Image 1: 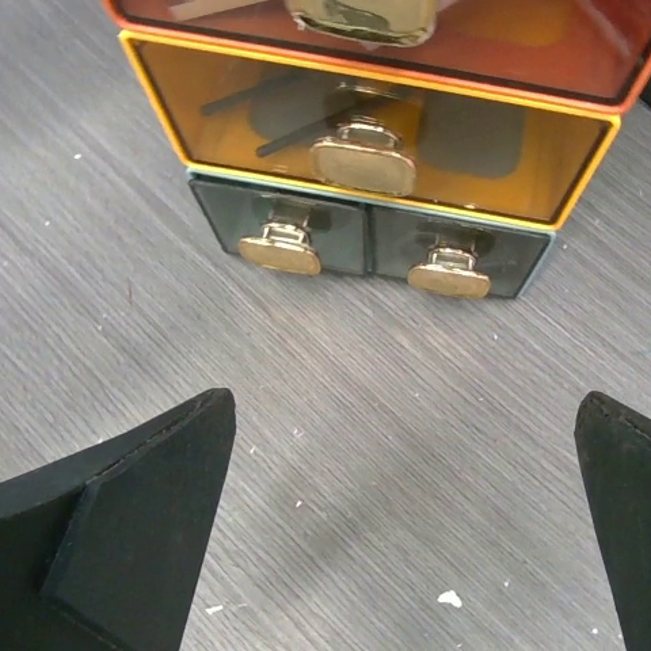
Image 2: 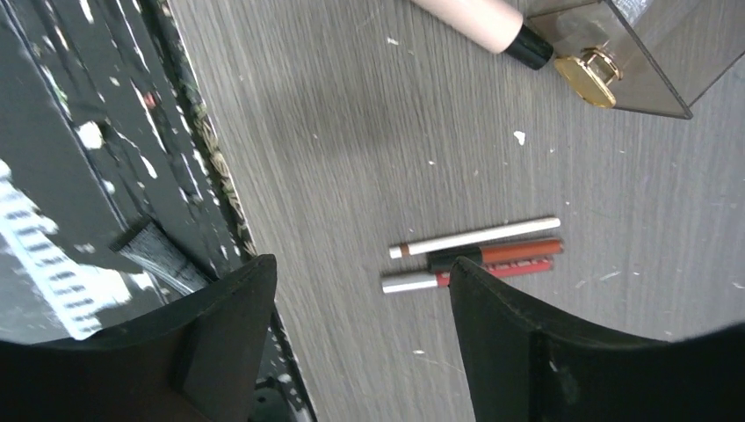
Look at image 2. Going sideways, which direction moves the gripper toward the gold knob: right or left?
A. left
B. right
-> B.
